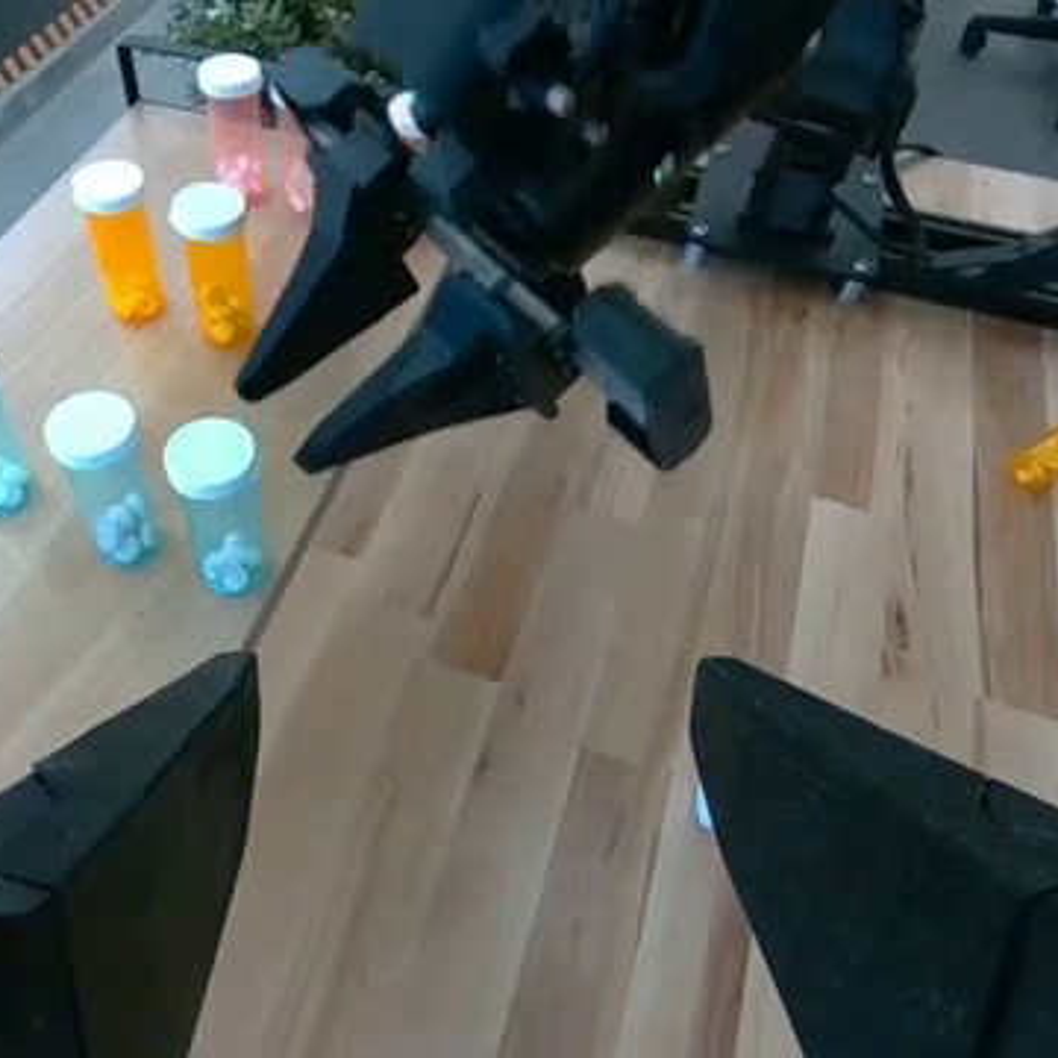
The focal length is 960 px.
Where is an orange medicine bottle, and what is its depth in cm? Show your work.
Location: (104, 186)
Edge pixels: (104, 164), (129, 320)
Span in pixels = √((129 − 104)² + (320 − 164)²) = 158 px
Real span ≈ 6.2 cm
Depth = focal length × real span ÷ span in pixels = 960 × 6.2 ÷ 158 = 37.7 cm
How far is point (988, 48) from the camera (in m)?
2.499
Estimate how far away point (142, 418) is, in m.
0.363
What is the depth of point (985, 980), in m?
0.064
